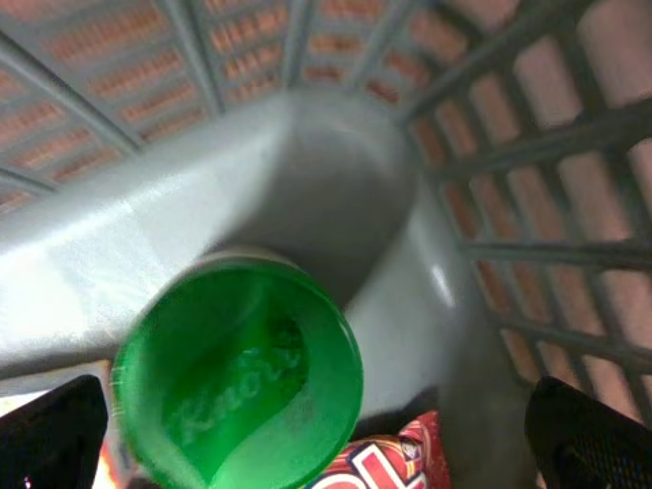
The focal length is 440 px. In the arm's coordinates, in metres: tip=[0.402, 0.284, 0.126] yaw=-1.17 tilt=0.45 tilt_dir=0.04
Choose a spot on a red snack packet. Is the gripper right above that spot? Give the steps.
Red snack packet: at (383, 462)
Spot straight below the gripper: (298, 369)
Error right in the image ≈ 0.046 m
Error up in the image ≈ -0.065 m
Image right, in the arm's axes = (cos(yaw), sin(yaw)) = (cos(-1.17), sin(-1.17)) = (0.390, -0.921)
Image up, in the arm's axes = (-sin(yaw), cos(yaw)) = (0.921, 0.390)
Move = error right * image right + error up * image up = 0.046 * (0.390, -0.921) + (-0.065) * (0.921, 0.390) = (-0.042, -0.068) m
Goal = tip + move = (0.402, 0.284) + (-0.042, -0.068) = (0.360, 0.216) m
Distance to move = sqrt((-0.042)^2 + (-0.068)^2) = 0.080 m
Lined up (within 0.02 m)? 0.080 >= 0.02, so no
